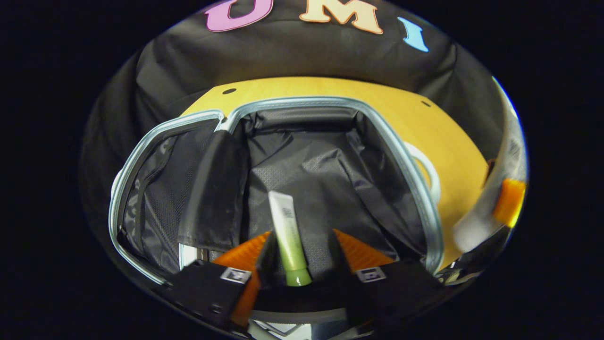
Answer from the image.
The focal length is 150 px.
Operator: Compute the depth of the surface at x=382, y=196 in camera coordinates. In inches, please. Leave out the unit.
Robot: 6.9
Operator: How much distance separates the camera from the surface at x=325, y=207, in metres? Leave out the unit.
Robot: 0.180
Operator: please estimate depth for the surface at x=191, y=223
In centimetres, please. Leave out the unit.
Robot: 9.5
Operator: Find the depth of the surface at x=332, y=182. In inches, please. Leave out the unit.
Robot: 7.9
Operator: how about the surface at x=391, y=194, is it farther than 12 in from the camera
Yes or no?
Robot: No.
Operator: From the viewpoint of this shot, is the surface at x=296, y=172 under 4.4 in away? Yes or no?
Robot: No.
